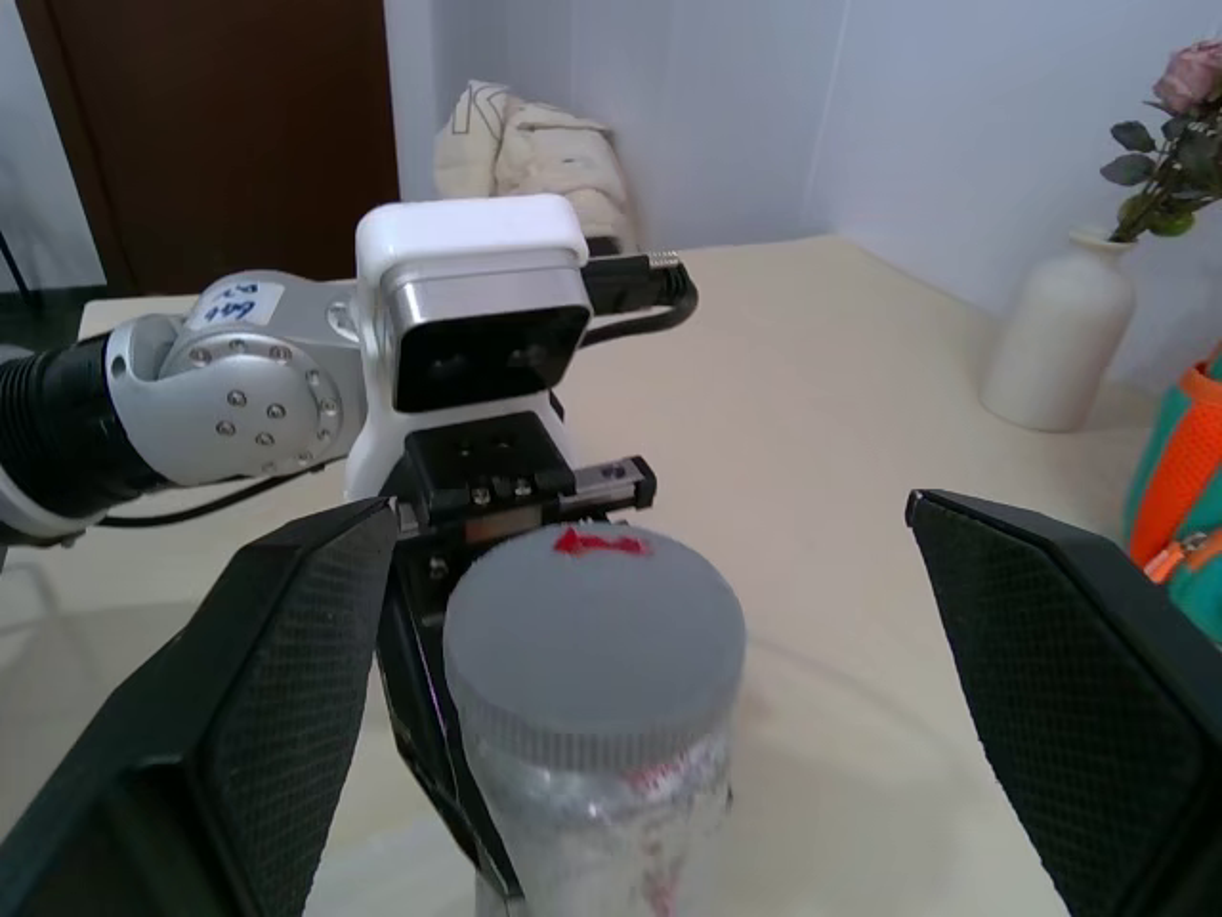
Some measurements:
Query: How wide must the gripper open to fit around the lid?
Result: Around 46 millimetres across.
Query: Please report the distance between the lens and the lid.
Result: I'd say 116 millimetres.
